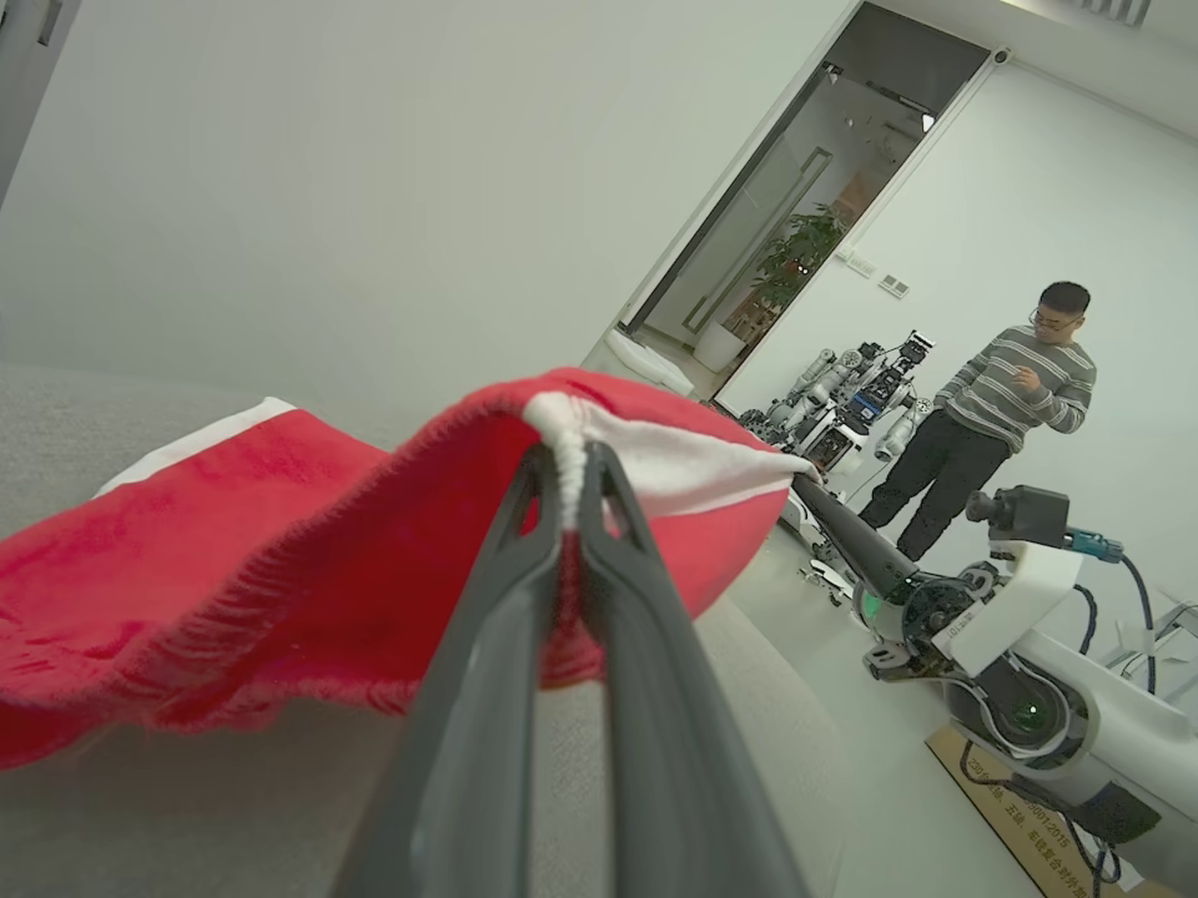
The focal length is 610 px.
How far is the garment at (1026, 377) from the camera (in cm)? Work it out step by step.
Actual size ≈ 39.3 cm
Edge pixels: (993, 436), (1045, 345)
Apparent size = sqrt((1045 - 993)^2 + (436 - 345)^2) = 105 px
Distance = focal length * actual size / apparent size = 610 * 39.3 / 105 = 228.3 cm
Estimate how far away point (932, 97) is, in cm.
295.3
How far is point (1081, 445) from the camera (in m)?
2.547
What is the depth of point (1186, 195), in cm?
240.9
